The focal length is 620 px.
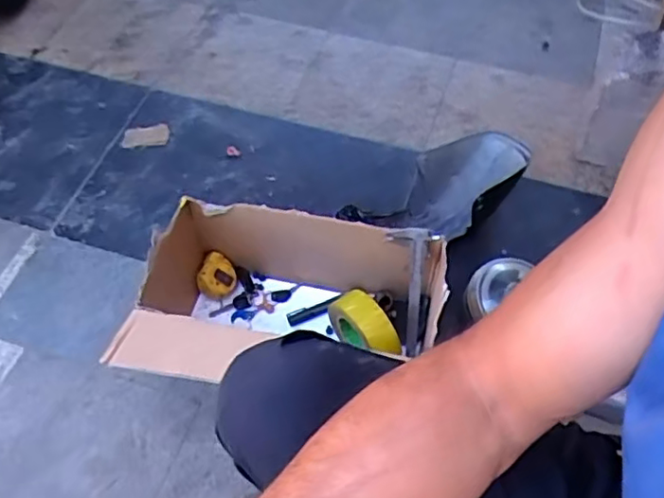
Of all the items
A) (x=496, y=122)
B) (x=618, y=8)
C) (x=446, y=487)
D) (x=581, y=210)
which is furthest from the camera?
(x=618, y=8)

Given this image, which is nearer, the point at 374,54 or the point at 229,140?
the point at 229,140

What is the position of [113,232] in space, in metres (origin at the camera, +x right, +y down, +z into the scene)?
(-0.400, -0.030, 1.160)

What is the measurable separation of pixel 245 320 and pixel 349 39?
78.2cm

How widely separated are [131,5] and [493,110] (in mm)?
879

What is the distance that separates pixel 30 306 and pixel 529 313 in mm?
955

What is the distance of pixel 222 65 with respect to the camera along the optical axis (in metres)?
1.362

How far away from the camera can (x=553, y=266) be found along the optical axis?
348mm

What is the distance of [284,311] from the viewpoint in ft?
3.360

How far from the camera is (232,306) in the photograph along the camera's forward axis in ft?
3.389

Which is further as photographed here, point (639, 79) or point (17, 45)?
point (17, 45)

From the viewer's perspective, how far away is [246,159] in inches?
48.81

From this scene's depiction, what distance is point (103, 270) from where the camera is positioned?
1.102 meters

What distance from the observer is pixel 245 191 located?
120.7 centimetres

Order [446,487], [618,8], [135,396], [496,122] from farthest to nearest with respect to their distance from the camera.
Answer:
[618,8] → [496,122] → [135,396] → [446,487]

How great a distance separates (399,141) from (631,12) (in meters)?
0.733

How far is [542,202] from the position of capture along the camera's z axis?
114.7 cm

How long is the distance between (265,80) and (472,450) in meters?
1.112

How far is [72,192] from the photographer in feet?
3.920

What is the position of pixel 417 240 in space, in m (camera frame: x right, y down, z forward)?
(0.123, -0.013, 0.886)

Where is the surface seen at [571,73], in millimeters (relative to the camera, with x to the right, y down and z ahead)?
(546, -400, 1391)

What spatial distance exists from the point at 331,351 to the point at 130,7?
1282 mm

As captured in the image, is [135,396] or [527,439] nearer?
[527,439]
